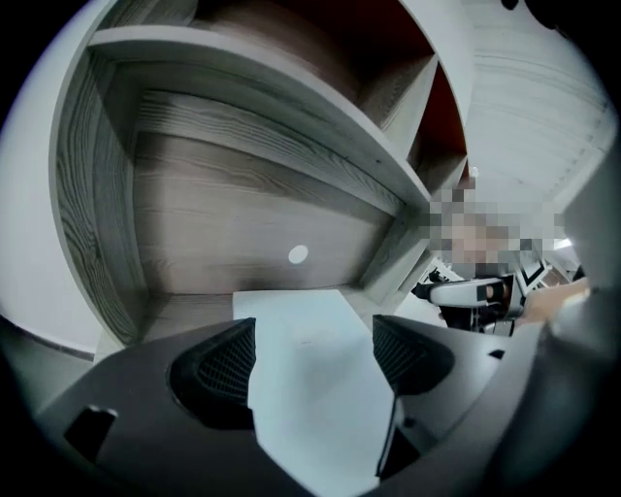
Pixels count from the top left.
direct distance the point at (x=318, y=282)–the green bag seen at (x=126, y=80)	Green bag not visible.
straight-line distance the white round cap seen at (x=298, y=255) to the point at (x=342, y=194)	7 in.
board position in the image	(x=310, y=373)
the point at (x=353, y=119)-the point at (x=348, y=268) closer to camera	The point at (x=353, y=119).
the point at (x=250, y=202) depth from viewpoint	9 in.
